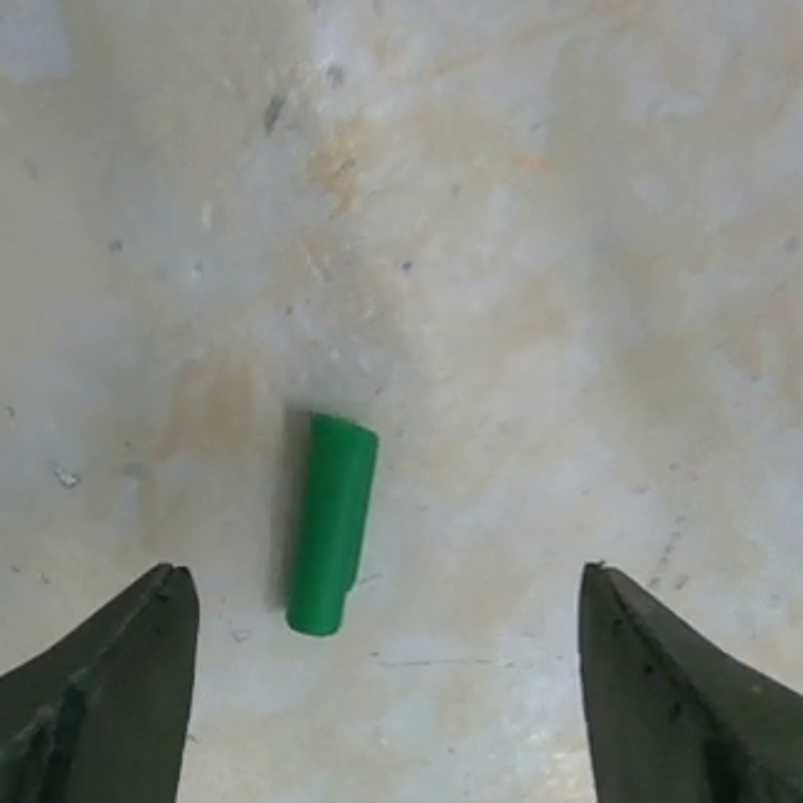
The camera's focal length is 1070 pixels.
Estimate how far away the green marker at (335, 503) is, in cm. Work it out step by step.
Physical size ≈ 4.0 cm
Endpoints: (318, 633), (346, 423)
Size in the image = √((346 − 318)² + (633 − 423)²) = 212 px
Distance from the camera = focal length × physical size / size in the image = 1070 × 4.0 / 212 = 20.2 cm
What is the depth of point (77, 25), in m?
0.166
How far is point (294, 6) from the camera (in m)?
0.178
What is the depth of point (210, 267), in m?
0.184
